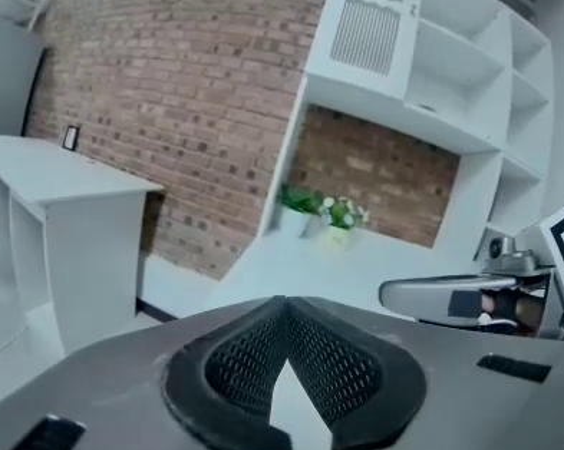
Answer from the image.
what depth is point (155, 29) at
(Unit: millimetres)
756mm
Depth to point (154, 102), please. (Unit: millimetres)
858mm
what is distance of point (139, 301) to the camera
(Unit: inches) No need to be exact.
42in
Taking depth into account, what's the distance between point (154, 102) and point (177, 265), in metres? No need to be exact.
0.83m
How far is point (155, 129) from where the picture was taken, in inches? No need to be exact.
35in
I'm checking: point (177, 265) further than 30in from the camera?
yes
